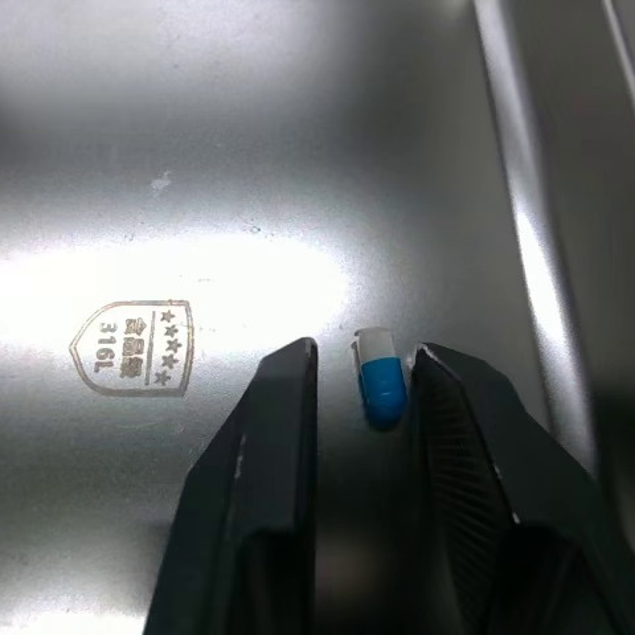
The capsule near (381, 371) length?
My estimate is 2.0 centimetres.
